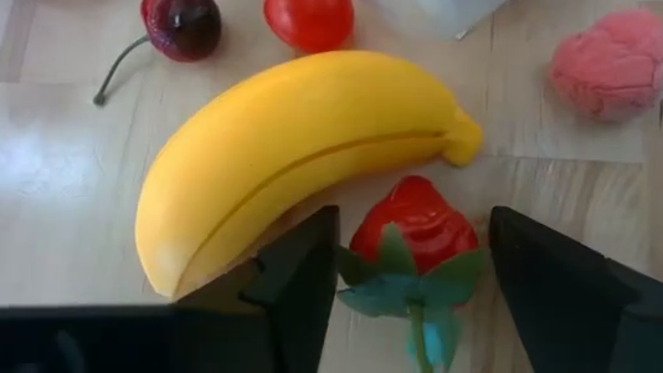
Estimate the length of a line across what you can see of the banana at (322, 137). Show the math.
Physical size: about 8.4 cm
Opposite edges: (135, 224), (439, 83)
Size in pixels = sqrt((439 - 135)^2 + (224 - 83)^2) = 335 px
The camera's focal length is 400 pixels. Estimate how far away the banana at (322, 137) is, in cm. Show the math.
Depth = focal length * physical size / size in pixels = 400 * 8.4 / 335 = 10.0 cm
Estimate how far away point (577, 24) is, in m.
0.119
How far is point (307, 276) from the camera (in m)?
0.074
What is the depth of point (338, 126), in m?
0.093
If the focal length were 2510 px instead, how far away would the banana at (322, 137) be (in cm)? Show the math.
Depth = focal length * physical size / size in pixels = 2510 * 8.4 / 335 = 62.9 cm
